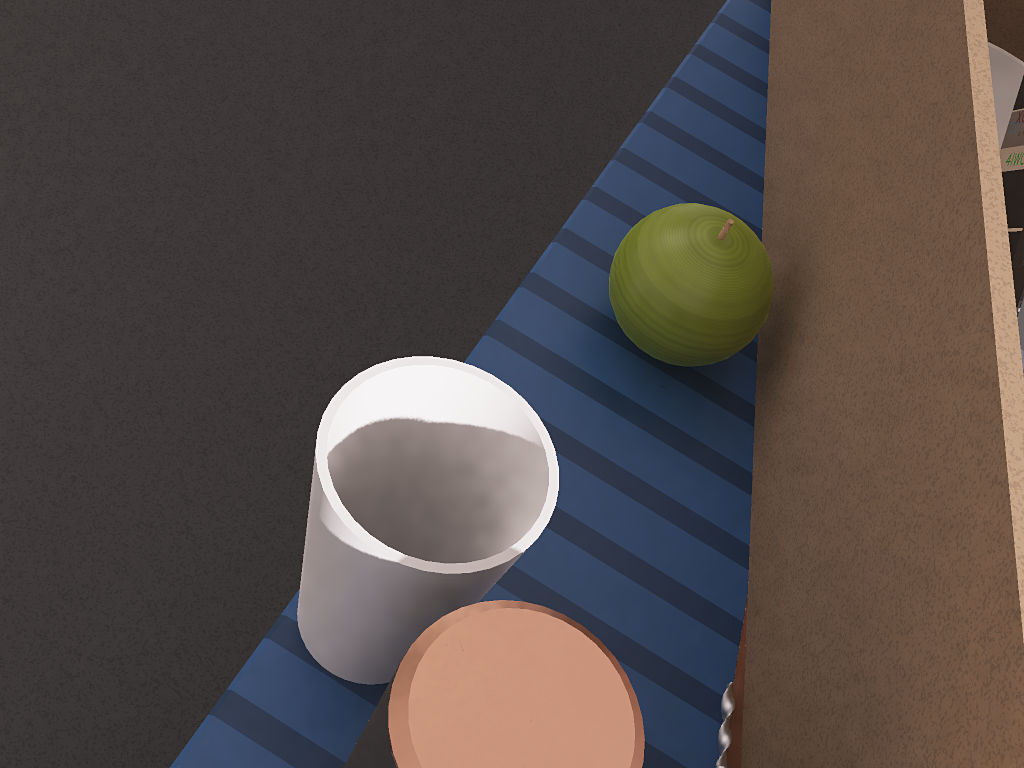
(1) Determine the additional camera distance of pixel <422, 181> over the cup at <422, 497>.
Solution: about 133.8 cm
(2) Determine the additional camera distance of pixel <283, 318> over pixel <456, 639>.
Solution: about 126.6 cm
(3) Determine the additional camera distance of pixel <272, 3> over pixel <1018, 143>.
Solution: about 136.8 cm
